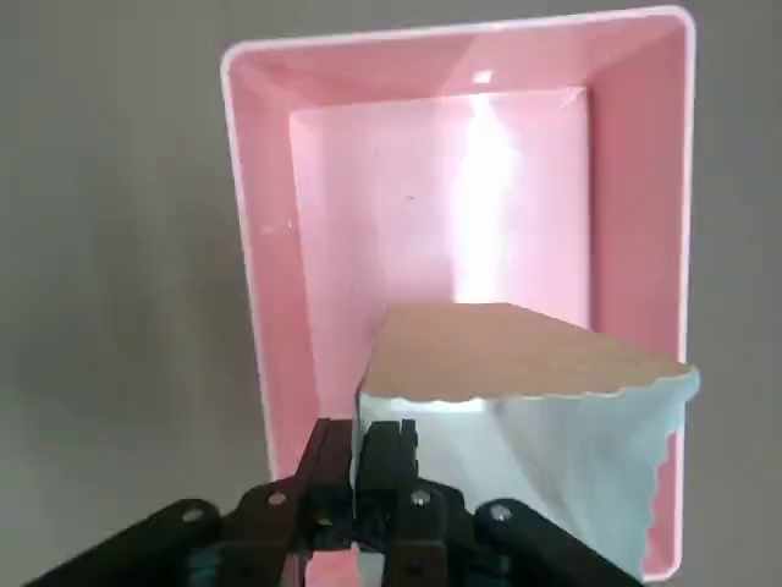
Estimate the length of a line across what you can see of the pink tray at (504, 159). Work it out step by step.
Real size ≈ 23.6 cm
Opposite edges: (246, 260), (688, 223)
Size in the image = √((688 - 246)² + (260 - 223)²) = 444 px
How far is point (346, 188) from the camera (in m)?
0.346
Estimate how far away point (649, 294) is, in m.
0.283
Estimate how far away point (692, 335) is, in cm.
35.9
